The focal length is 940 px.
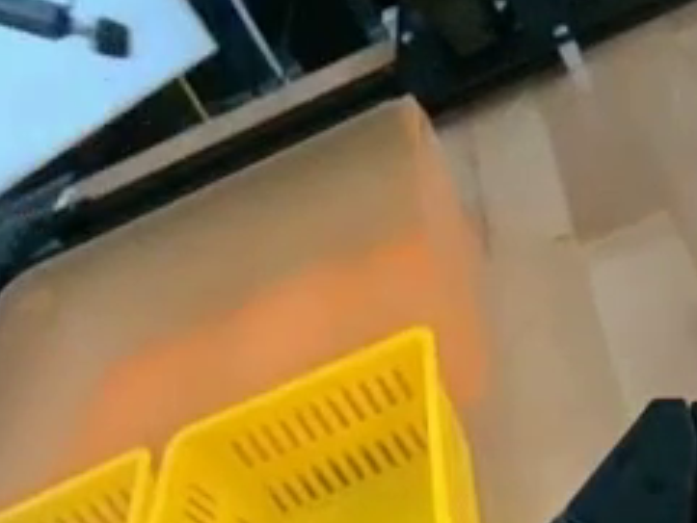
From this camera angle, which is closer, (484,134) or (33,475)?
(33,475)

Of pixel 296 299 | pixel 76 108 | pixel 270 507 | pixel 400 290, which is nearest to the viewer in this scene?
pixel 76 108

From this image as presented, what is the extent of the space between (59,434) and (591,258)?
0.279 metres

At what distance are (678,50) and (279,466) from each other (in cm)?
33.0

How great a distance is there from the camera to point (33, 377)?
53.1 centimetres

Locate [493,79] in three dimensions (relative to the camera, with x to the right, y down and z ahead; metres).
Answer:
(0.093, -0.116, 0.595)

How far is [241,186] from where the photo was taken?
533mm

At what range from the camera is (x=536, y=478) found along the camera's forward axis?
33.6cm

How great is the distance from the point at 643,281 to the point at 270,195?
0.222 m

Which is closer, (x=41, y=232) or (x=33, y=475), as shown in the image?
(x=33, y=475)

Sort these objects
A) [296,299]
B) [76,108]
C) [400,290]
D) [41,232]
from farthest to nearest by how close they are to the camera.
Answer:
1. [41,232]
2. [296,299]
3. [400,290]
4. [76,108]

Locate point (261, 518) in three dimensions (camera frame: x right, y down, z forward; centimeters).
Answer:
(-3.1, 10.0, 37.8)

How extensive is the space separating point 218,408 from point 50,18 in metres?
0.214

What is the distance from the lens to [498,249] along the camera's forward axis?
18.10 inches

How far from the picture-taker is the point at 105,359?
1.817 feet

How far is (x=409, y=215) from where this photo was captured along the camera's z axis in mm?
509

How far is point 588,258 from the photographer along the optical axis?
0.419 metres

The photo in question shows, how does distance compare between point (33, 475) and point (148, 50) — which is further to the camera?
point (33, 475)

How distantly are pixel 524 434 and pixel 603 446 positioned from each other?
3.6cm

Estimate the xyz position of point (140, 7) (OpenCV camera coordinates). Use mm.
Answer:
(-66, -85, 338)

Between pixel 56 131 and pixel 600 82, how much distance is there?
33.3cm

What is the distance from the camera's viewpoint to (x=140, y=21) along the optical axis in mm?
337

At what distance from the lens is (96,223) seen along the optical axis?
28.64 inches
